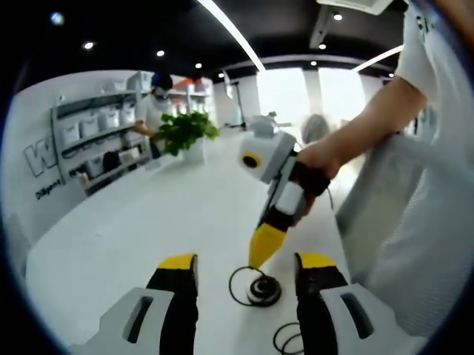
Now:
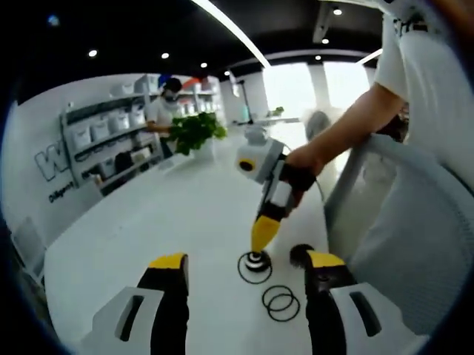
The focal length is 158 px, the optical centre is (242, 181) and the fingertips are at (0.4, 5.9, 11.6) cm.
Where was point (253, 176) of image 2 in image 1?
[258, 174]
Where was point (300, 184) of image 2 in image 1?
[312, 187]
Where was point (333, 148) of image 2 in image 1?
[351, 147]
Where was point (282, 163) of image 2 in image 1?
[293, 160]
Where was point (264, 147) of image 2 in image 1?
[272, 141]
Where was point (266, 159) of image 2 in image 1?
[275, 155]
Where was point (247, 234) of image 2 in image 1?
[245, 244]
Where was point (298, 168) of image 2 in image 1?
[311, 168]
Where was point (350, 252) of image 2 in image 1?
[364, 269]
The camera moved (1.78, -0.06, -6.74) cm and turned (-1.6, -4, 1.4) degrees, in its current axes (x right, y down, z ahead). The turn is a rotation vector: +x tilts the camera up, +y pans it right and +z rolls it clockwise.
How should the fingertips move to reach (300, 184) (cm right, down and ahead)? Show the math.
In image 1: (312, 187)
Lens distortion: too large to triangulate
Depth ≈ 24.8 cm
Right of the camera ≈ 9.6 cm
Down from the camera ≈ 0.4 cm
Offset = (right, down, depth) - fingertips = (9.6, 0.4, 24.8) - (0.4, 5.9, 11.6) = (9.2, -5.5, 13.2) cm
Between the fingers? no
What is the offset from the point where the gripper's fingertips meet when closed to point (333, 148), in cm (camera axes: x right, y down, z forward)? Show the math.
In image 1: (351, 147)
Lens distortion: too large to triangulate
Depth ≈ 24.9 cm
Right of the camera ≈ 16.7 cm
Down from the camera ≈ -6.1 cm
Offset = (right, down, depth) - fingertips = (16.7, -6.1, 24.9) - (0.4, 5.9, 11.6) = (16.3, -12.0, 13.3) cm
Between the fingers? no
